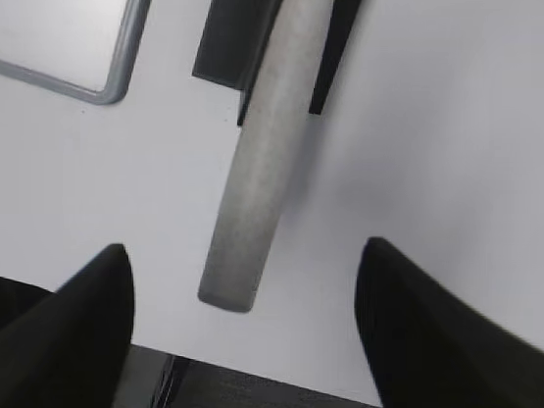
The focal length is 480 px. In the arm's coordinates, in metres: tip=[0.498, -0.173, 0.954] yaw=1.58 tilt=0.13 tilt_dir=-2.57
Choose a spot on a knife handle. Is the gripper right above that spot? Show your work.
Knife handle: at (266, 150)
Spot straight below the gripper: (252, 238)
Offset right in the image ≈ 0.003 m
Offset up in the image ≈ 0.026 m
Image right, in the arm's axes = (cos(yaw), sin(yaw)) = (cos(1.58), sin(1.58)) = (-0.009, 1.000)
Image up, in the arm's axes = (-sin(yaw), cos(yaw)) = (-1.000, -0.009)
Move = offset right × image right + offset up × image up = 0.003 × (-0.009, 1.000) + 0.026 × (-1.000, -0.009) = (-0.026, 0.003) m
Goal = tip + move = (0.498, -0.173) + (-0.026, 0.003) = (0.472, -0.170) m
Distance to move = √((-0.026)² + 0.003²) = 0.026 m
Lined up (within 0.02 m)? 0.026 ≥ 0.02, so no
